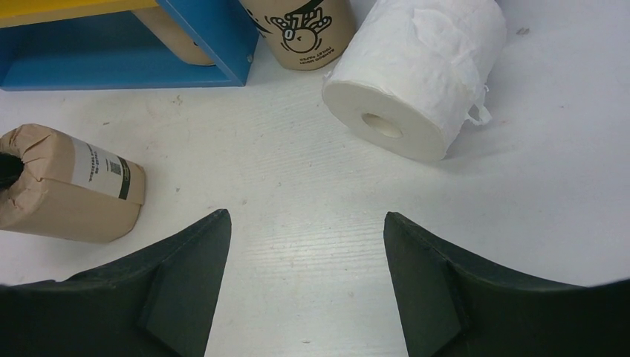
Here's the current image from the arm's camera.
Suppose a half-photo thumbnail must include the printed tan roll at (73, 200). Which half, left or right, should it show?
left
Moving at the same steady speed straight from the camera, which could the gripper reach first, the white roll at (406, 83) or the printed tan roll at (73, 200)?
the white roll
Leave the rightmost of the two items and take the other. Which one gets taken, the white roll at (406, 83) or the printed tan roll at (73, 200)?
the printed tan roll
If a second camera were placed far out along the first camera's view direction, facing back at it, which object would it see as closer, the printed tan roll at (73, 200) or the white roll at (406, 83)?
the printed tan roll
